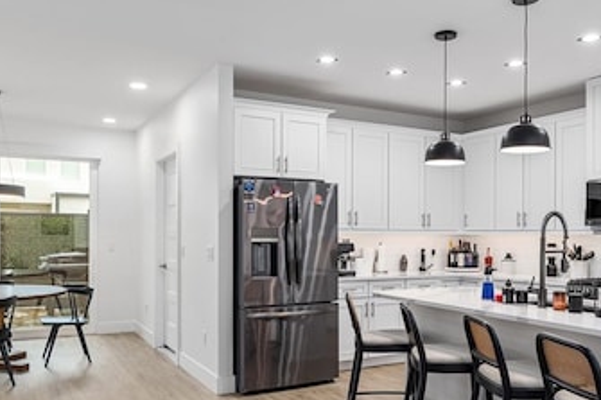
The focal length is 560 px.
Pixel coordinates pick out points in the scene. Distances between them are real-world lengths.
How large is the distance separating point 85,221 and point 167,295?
79.2 inches

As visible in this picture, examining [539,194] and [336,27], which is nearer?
[336,27]

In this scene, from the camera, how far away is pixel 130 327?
7.97 m

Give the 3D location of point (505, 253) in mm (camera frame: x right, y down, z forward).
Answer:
(2488, 660, 6744)

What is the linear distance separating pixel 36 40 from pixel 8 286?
3122mm

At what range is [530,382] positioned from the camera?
279cm

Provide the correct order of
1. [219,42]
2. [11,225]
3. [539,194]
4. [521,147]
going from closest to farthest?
[521,147]
[219,42]
[539,194]
[11,225]

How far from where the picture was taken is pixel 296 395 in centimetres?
487

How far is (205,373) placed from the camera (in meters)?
5.18

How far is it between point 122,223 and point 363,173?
3.68 meters

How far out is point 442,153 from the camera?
408cm

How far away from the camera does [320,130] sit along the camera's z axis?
563cm

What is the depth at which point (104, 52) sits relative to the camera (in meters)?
4.75

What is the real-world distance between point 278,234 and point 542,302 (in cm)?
244

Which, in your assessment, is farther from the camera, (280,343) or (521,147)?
(280,343)

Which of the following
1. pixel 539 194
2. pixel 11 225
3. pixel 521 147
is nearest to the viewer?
pixel 521 147

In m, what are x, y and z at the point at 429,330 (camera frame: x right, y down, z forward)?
(0.96, 0.97, 4.10)

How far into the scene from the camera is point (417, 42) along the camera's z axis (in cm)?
447

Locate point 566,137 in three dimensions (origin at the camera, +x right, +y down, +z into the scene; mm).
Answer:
(2740, -640, 5766)

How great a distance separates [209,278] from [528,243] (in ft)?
12.3

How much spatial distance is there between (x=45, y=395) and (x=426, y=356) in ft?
11.4

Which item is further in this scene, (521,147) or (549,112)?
(549,112)

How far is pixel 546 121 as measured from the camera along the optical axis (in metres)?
5.94
